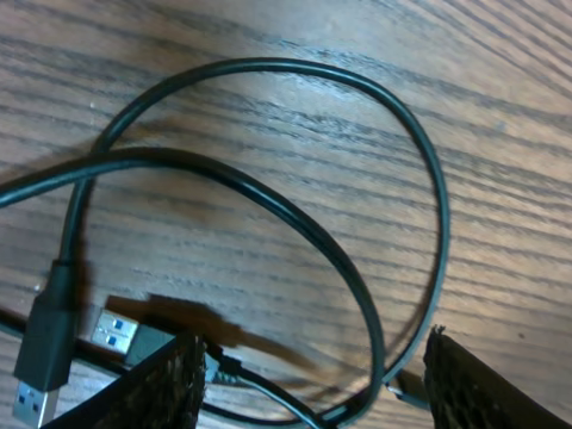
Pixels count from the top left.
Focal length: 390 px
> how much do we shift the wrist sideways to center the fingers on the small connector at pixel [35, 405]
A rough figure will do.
Left 85 millimetres.
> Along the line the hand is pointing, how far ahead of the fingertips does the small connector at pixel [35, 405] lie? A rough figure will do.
7 millimetres.
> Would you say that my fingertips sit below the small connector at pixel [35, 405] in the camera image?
No.
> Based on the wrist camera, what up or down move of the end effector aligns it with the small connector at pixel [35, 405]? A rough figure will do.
Down 30 millimetres.
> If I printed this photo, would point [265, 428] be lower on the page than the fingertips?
Yes.
